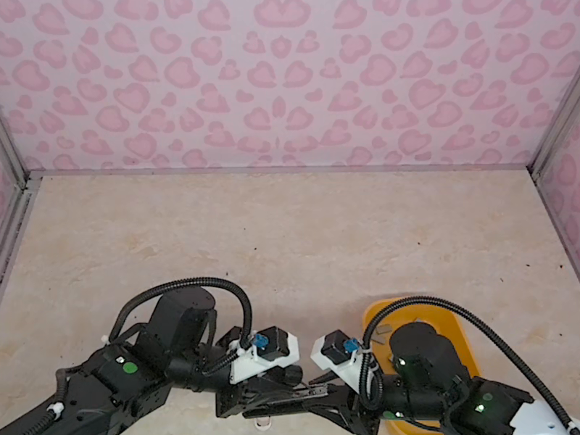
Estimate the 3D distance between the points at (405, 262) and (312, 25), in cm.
49.3
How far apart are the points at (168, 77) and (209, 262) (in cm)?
37.9
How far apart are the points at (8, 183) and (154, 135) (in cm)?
36.0
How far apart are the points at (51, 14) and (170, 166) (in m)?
0.415
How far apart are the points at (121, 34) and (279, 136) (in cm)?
39.3
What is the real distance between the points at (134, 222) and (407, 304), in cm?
66.6
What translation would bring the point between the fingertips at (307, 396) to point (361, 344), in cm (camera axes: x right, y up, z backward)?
5.6, 9.8, 10.5
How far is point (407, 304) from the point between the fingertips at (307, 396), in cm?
21.8
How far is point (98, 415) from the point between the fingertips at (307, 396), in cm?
34.0
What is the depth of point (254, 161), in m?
1.250
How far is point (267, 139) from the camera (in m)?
1.210
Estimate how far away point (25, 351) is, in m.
0.956
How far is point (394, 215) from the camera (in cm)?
115.9
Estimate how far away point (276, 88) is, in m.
1.108
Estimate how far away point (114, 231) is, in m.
1.134
